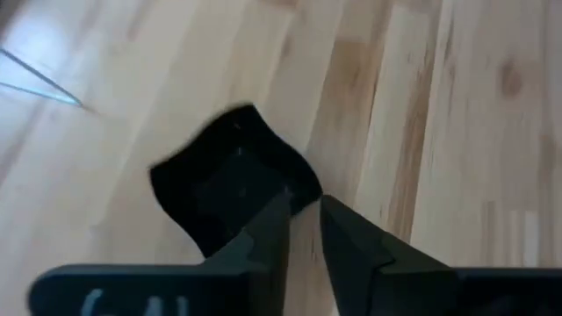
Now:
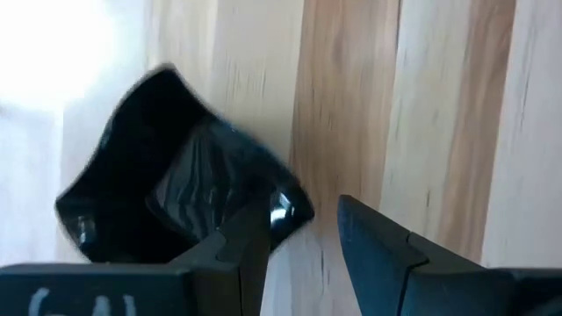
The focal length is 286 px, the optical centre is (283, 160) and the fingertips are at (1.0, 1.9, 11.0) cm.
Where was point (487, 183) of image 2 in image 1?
[413, 208]
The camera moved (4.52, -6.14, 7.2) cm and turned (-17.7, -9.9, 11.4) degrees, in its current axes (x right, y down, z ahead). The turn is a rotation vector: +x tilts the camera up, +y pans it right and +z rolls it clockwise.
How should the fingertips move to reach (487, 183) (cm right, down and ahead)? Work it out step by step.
Same point in image 1: (413, 208)
Lens distortion: small
With the camera's turn undone = (413, 208) rotated by (17.7, 9.9, -11.4) degrees = (479, 84)
Parallax in y = 84 - 183 = -99 px
Pixels from centre = 84 - 160 = -76 px
Depth = (focal length × move down - pixels from centre × move ahead) / parallax = (286 × (-6.14) - (-76) × 7.2) / (-99) = (-1756.04 - (-547.2)) / (-99) = -1208.84 / (-99) = 12.2 cm
Right of the camera ≈ 8.9 cm
Down from the camera ≈ 1.0 cm
Offset = (right, down, depth) - fingertips = (8.9, 1.0, 12.2) - (1.0, 1.9, 11.0) = (7.9, -0.9, 1.2) cm
Is that point where the fingertips would close? no
